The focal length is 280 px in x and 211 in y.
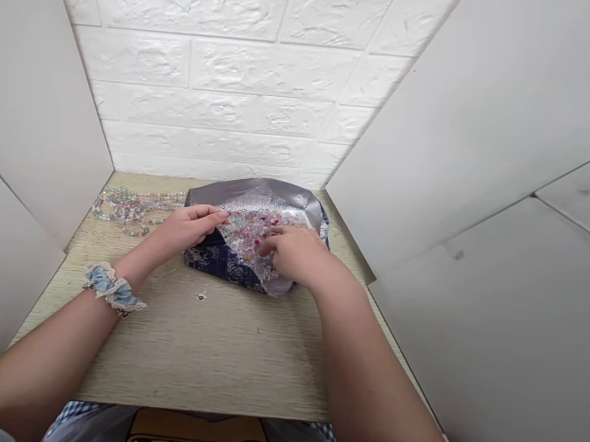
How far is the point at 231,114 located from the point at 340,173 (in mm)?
217

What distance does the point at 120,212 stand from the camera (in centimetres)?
36.4

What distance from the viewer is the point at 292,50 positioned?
310mm

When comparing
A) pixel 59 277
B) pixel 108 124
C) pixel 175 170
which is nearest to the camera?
pixel 59 277

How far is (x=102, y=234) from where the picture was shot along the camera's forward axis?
1.105 ft

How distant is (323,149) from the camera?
0.467 m

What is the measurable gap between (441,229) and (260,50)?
1.035 ft

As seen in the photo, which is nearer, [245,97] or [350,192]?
[245,97]

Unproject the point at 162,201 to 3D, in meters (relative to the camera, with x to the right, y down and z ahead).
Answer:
(-0.207, -0.038, 0.407)

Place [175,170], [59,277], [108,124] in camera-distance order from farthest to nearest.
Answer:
[175,170]
[108,124]
[59,277]

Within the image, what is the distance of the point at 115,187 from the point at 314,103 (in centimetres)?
35.3

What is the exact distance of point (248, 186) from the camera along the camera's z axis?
43.0 cm

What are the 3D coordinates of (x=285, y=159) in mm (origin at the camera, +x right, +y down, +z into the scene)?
(-16, -136, 476)

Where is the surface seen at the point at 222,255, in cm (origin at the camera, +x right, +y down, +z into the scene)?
(-8.7, 5.7, 33.9)

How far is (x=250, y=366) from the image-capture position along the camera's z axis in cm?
29.9

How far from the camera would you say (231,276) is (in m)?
0.344

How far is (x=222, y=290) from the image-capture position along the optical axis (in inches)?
13.59

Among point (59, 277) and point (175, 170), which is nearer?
point (59, 277)

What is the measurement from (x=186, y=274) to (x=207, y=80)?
1.086 ft

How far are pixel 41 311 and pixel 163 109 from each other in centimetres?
36.8

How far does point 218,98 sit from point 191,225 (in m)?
0.236

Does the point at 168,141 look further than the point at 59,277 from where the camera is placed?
Yes

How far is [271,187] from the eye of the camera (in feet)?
1.492
